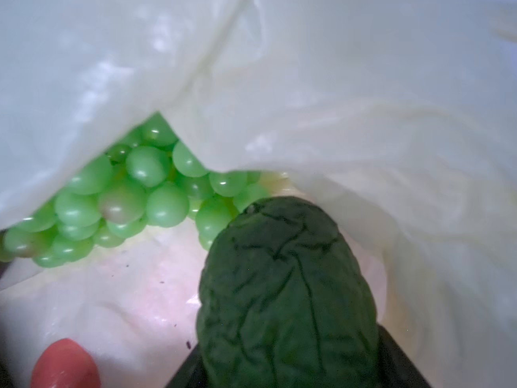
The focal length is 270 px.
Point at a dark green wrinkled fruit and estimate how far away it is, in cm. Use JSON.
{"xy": [286, 322], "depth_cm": 6.7}
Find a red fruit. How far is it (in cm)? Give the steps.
Pixel: (65, 381)
Edges: (31, 376), (99, 376)
Apparent size = 99 - 31 = 68 px
Actual size ≈ 4.3 cm
Depth = focal length * actual size / apparent size = 270 * 4.3 / 68 = 17.1 cm
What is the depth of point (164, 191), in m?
0.110
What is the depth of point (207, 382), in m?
0.075
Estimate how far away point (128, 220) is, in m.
0.111
